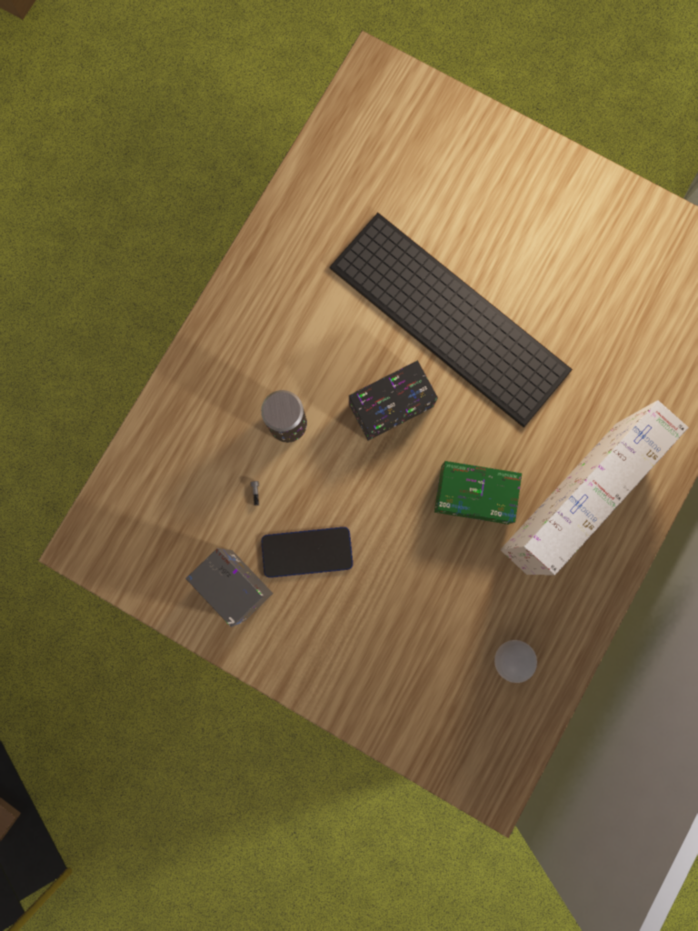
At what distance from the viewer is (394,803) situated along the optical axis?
2149 mm

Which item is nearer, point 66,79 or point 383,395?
point 383,395

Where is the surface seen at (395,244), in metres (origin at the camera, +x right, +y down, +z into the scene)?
(0.081, -0.383, 1.443)

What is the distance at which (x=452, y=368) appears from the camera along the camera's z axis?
142.5cm

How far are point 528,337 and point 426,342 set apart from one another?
0.174 meters

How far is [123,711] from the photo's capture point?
2.181 meters

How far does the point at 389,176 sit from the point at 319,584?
72.3cm

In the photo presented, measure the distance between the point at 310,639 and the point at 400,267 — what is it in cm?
64.9

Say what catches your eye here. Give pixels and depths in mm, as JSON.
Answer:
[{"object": "can", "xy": [284, 415], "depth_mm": 1297}]

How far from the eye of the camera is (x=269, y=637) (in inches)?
54.15

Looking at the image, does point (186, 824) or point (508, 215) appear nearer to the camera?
point (508, 215)

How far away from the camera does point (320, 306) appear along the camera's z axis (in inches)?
56.89

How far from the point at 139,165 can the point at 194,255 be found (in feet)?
1.030

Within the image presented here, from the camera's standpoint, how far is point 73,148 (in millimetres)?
2376

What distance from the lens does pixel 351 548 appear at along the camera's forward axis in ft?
4.546

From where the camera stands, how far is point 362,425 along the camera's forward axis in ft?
4.521

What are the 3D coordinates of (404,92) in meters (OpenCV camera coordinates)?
(0.100, -0.669, 1.493)
